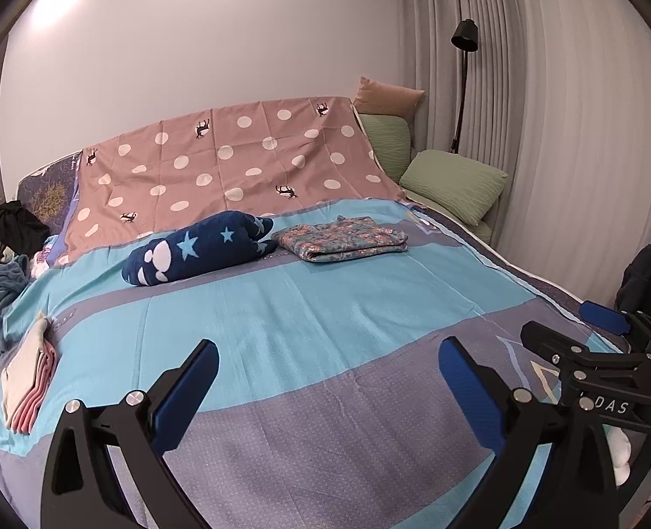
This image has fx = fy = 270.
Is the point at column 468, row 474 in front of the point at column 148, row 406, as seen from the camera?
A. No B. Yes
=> A
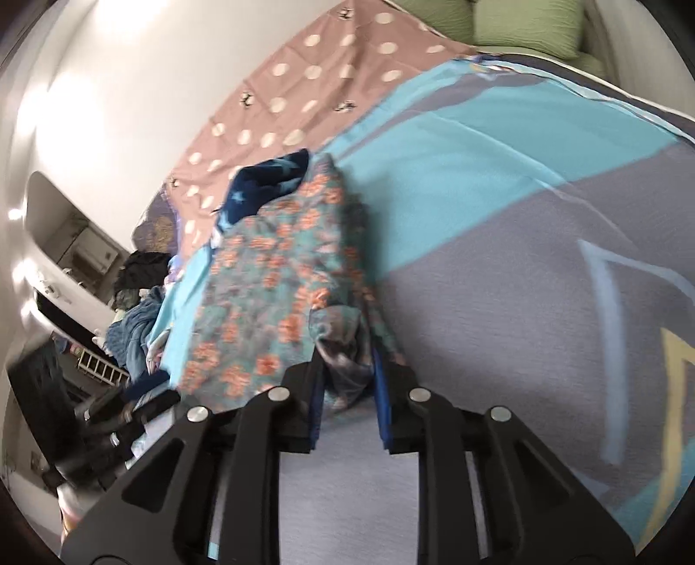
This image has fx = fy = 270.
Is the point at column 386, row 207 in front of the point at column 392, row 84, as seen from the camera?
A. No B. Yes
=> B
